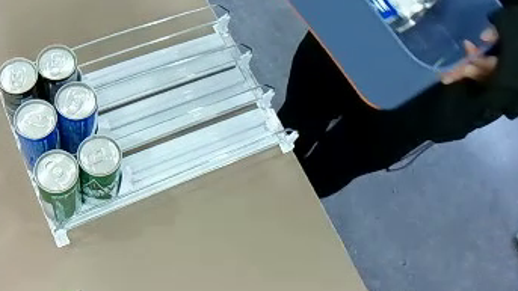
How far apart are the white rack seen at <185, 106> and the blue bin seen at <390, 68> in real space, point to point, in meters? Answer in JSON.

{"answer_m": 0.339}

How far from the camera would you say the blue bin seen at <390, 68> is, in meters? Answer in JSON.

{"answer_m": 0.578}

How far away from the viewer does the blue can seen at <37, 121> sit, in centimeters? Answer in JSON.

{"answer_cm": 61.4}

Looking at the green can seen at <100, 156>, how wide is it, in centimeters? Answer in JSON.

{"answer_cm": 4.7}

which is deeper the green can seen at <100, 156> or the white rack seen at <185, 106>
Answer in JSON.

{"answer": "white rack"}

